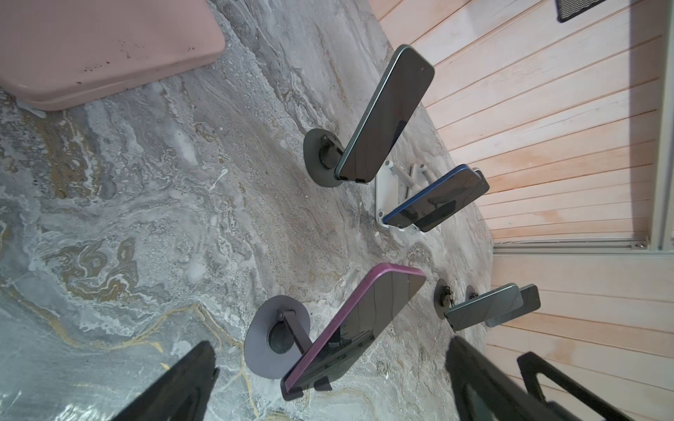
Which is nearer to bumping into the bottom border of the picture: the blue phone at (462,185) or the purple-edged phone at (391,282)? The purple-edged phone.
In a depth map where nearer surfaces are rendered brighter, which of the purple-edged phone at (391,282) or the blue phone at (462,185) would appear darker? The blue phone.
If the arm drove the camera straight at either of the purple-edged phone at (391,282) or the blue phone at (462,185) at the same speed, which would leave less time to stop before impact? The purple-edged phone.
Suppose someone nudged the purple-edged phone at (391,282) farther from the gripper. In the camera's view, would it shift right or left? Right.
